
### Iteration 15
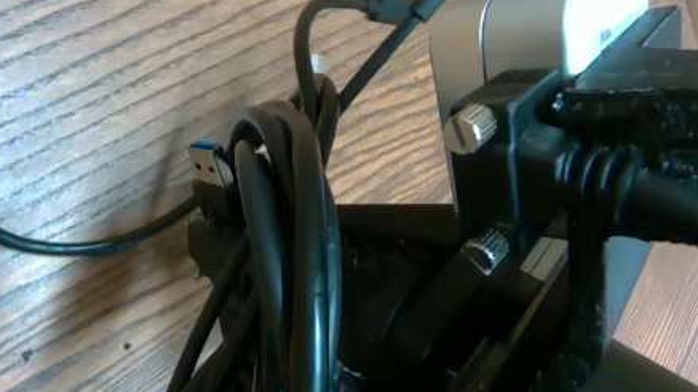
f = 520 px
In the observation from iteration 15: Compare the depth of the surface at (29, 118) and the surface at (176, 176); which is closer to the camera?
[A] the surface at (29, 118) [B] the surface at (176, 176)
A


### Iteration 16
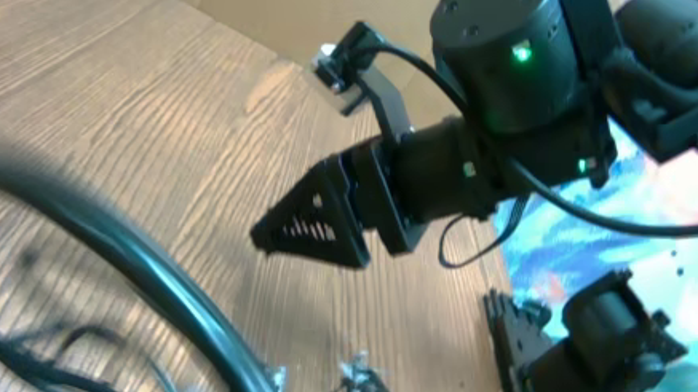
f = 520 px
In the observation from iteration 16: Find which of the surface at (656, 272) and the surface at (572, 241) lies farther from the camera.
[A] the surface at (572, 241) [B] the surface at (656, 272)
A


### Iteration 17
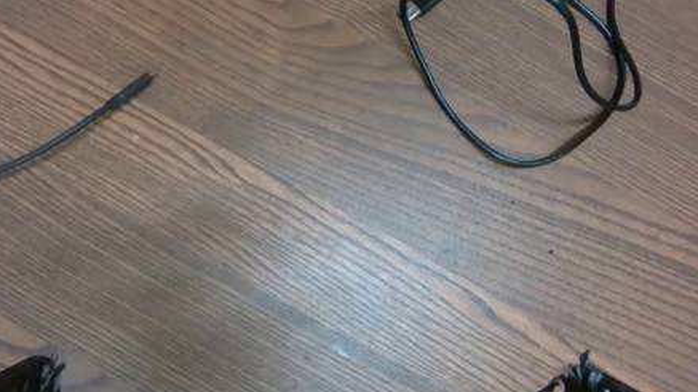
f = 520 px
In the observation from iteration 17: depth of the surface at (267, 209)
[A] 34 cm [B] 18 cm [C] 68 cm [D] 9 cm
A

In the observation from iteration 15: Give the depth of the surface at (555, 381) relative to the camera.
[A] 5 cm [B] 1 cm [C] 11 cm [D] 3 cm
C

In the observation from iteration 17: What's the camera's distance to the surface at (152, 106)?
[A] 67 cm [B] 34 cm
B

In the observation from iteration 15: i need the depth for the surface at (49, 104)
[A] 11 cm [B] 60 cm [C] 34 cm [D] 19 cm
D

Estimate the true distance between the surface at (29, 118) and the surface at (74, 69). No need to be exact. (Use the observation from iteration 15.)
3 cm

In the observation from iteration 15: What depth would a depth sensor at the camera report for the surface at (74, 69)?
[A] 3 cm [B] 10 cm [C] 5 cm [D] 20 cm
D

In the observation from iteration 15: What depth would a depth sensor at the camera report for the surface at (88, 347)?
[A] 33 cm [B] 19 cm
B

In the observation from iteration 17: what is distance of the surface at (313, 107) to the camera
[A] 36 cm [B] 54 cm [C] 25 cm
A

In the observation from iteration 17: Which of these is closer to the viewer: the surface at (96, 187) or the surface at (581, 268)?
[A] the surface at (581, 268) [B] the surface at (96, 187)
B

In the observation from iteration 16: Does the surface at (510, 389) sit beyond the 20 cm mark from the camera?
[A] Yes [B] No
A

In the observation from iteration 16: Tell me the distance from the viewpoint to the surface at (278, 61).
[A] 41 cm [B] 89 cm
B

